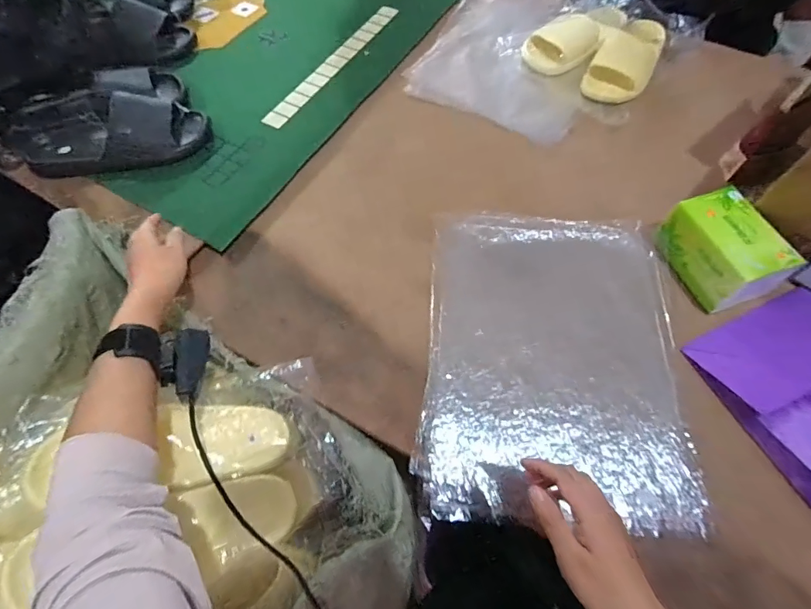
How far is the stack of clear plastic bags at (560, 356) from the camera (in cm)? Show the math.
Endpoints: (530, 217), (530, 524)
True size ~ 37.8 cm
Size in pixels = 524 - 217 = 307 px
Focal length ~ 440 px
Depth = focal length * true size / size in pixels = 440 * 37.8 / 307 = 54.2 cm
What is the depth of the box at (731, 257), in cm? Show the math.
Endpoints: (684, 200), (761, 296)
True size ~ 16.2 cm
Size in pixels = sqrt((761 - 684)**2 + (296 - 200)**2) = 123 px
Depth = focal length * true size / size in pixels = 440 * 16.2 / 123 = 58.0 cm
